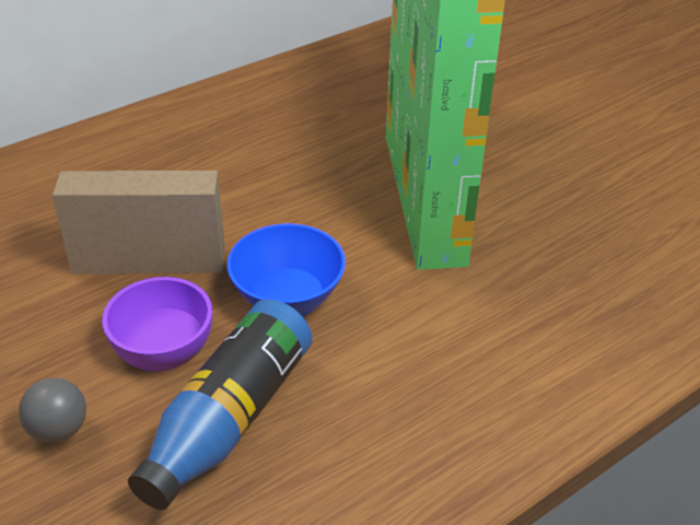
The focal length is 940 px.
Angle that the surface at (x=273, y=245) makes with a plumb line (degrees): 26
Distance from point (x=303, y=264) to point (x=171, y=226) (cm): 10.8
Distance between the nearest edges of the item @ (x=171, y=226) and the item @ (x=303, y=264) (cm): 1.4
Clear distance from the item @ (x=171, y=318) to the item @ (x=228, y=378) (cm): 2.0
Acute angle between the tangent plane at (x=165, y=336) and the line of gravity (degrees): 90
